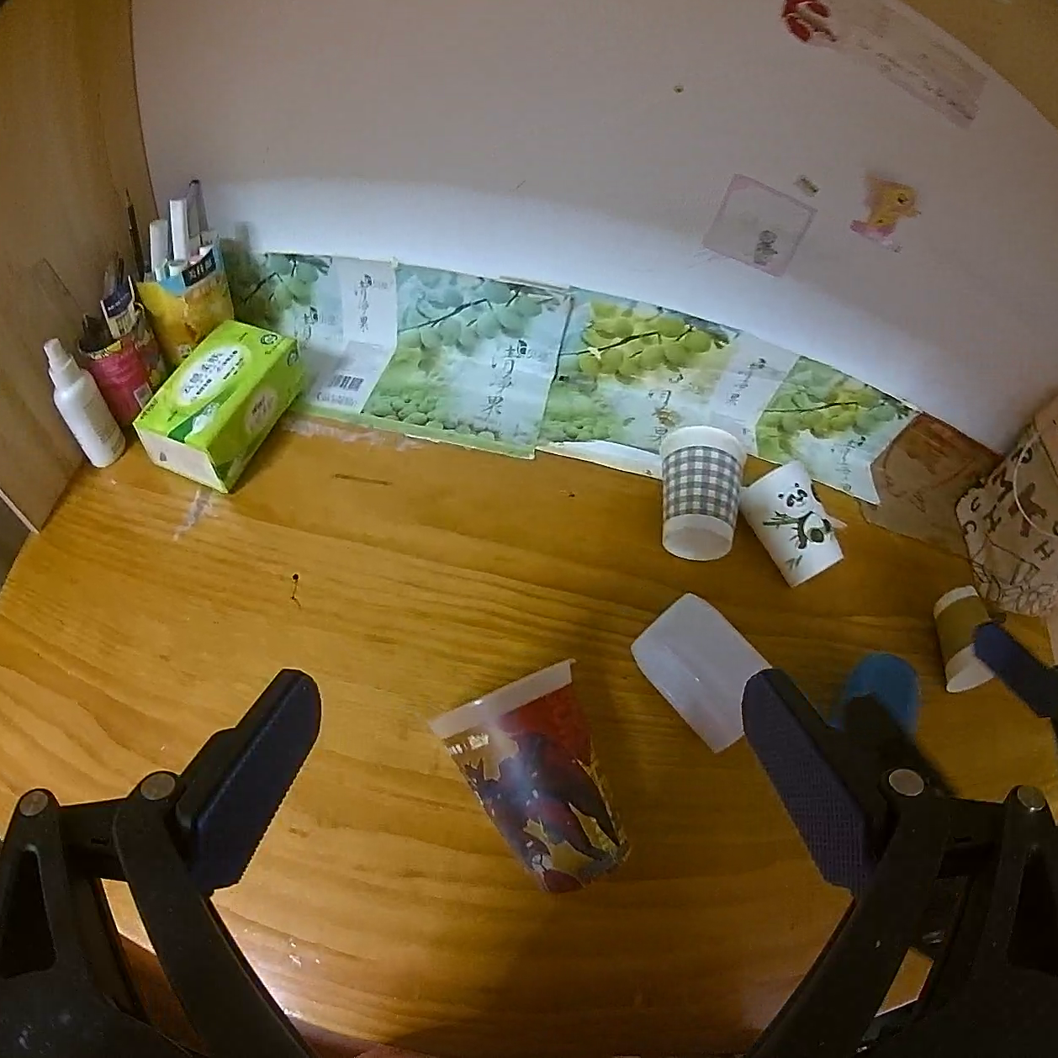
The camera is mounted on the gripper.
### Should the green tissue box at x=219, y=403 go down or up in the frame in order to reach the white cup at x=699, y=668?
Down.

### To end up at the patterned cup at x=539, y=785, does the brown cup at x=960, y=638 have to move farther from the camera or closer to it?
Closer.

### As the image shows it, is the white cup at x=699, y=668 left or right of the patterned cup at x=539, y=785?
Right.

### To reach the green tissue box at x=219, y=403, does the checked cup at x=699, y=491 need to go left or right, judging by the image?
Left.

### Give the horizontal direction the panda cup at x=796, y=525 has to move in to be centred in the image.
Left.

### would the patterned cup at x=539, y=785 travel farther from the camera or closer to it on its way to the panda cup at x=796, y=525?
Farther.

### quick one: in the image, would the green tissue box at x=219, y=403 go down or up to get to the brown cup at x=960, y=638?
Down.

